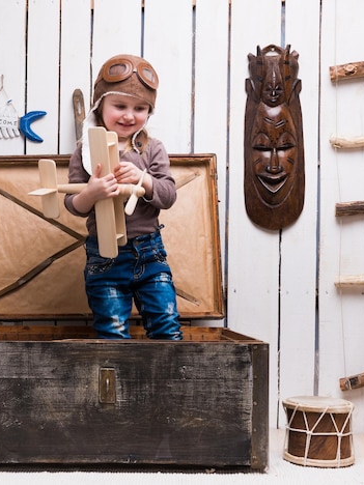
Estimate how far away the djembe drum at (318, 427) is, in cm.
231.6
